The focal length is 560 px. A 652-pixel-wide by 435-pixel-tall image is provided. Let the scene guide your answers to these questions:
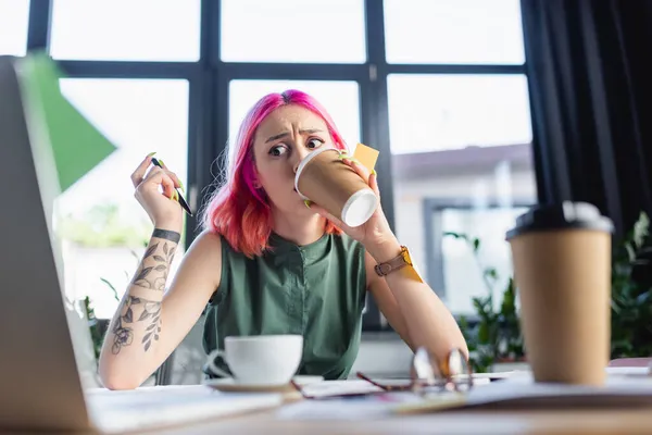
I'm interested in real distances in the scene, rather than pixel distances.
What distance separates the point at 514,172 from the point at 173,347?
239 cm

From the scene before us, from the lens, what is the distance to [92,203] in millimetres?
2701

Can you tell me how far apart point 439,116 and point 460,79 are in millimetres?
258

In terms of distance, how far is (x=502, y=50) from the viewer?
3.15 meters

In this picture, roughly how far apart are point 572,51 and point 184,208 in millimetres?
2474

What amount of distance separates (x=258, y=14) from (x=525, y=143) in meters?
1.61

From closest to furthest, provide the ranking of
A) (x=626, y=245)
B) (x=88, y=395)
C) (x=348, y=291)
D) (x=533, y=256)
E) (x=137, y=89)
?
1. (x=88, y=395)
2. (x=533, y=256)
3. (x=348, y=291)
4. (x=626, y=245)
5. (x=137, y=89)

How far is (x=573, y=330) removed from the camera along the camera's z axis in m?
0.52

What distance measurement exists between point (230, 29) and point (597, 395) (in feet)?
9.65

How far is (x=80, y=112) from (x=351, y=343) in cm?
102

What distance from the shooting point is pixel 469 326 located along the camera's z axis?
2.80 m

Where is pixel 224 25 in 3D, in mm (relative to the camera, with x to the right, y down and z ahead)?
(-548, -1034, 3027)

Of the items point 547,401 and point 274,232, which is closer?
point 547,401

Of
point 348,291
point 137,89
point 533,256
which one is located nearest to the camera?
point 533,256

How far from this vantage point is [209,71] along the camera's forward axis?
115 inches

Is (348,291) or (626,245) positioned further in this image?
(626,245)

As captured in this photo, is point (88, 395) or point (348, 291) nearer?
point (88, 395)

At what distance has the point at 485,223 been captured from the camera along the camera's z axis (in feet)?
9.67

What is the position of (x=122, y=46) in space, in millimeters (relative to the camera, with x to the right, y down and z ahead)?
(-1067, -896, 2939)

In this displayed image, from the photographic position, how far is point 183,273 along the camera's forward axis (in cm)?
123

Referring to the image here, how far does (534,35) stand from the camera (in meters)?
2.96

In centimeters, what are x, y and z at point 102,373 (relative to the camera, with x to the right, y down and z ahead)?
(-36, 25, 91)

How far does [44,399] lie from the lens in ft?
1.17
